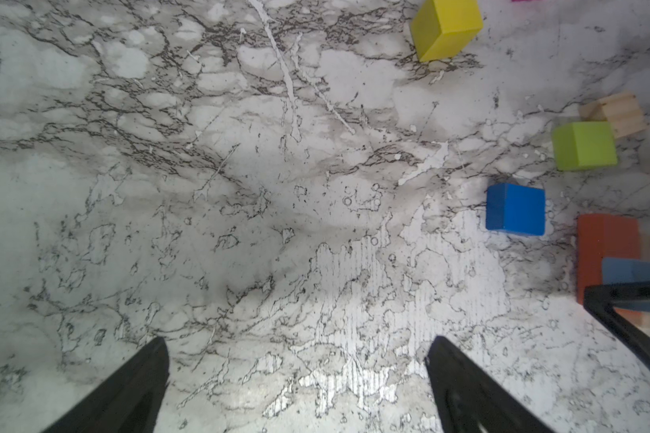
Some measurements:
Mirror the photo across its vertical centre line. From the orange block located at 607,233, which way is the yellow cube located at 445,25 now, right or left?

Right.

If you stood where the camera is, facing the same way, which way, right or left, would you turn your head to look straight at the yellow cube located at 445,25?

Right.

For the quickest grab of the orange block located at 607,233, should the gripper parked at the right or left edge of the picture be used?

Right.

